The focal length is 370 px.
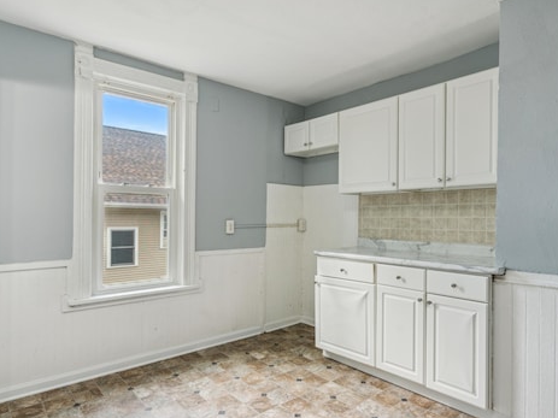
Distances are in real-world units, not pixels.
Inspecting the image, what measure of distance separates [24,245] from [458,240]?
3.11 metres

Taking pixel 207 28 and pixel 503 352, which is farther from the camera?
pixel 207 28

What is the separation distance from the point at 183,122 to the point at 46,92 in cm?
103

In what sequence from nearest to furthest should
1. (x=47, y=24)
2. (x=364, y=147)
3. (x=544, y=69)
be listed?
(x=544, y=69), (x=47, y=24), (x=364, y=147)

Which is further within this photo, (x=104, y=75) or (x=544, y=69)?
(x=104, y=75)

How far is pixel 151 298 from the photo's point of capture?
308 centimetres

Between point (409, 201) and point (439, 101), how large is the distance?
0.91 meters

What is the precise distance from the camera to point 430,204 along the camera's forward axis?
3.08 metres

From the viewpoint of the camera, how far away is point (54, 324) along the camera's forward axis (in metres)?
2.62

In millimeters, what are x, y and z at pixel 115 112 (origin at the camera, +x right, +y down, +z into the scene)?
(-1293, -761, 2996)

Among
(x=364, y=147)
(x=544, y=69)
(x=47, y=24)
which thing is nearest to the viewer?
(x=544, y=69)

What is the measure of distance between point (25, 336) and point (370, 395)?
2.33 meters

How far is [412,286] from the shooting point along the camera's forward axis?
2483mm

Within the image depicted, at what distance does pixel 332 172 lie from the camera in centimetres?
394

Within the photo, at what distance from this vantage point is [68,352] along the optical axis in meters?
2.67

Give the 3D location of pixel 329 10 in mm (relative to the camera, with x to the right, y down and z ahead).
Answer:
(312, -1218, 2308)

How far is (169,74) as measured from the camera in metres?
3.23

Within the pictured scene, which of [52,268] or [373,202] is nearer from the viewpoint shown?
[52,268]

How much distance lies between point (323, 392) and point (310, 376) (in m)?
0.25

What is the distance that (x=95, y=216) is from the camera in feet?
9.32

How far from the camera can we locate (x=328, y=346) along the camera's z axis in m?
3.05

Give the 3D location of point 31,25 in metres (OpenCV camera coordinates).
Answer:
(-1.63, -1.21, 2.53)

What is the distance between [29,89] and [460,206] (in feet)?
10.5
